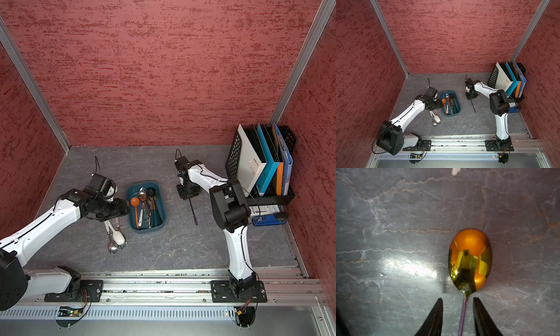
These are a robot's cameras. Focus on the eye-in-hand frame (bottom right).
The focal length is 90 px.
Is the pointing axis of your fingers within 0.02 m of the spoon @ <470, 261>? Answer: No.
